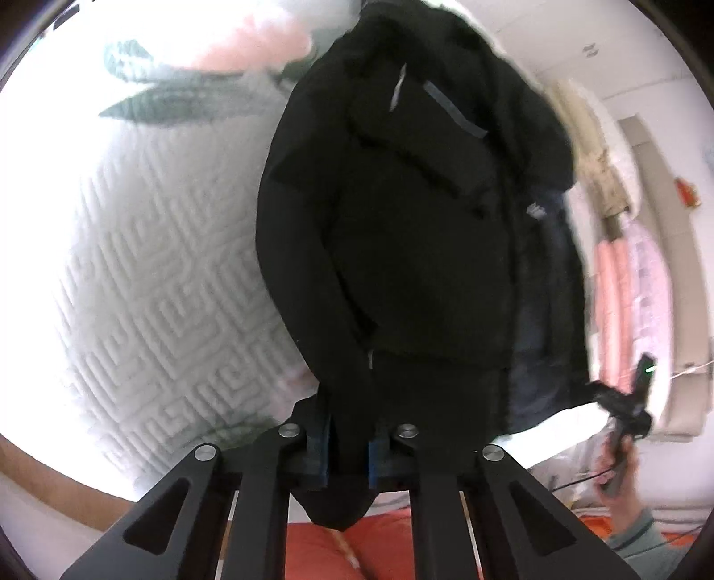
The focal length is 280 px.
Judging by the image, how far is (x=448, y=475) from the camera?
0.195ft

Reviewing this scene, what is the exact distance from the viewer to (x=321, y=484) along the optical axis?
0.07 m

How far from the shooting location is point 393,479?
0.218ft

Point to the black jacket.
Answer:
[402,232]

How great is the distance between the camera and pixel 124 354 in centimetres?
8.9

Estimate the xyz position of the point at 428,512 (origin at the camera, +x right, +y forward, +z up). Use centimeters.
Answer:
(1.7, 4.7, -4.6)

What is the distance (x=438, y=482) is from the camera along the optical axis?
0.188 feet

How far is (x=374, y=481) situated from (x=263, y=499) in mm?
31

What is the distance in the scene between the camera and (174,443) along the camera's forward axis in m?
0.10

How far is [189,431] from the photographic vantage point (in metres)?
0.10

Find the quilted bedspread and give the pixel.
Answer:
[156, 277]

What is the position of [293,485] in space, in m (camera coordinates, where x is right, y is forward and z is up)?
(-0.017, 0.068, -0.054)

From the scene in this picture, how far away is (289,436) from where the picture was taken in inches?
3.10
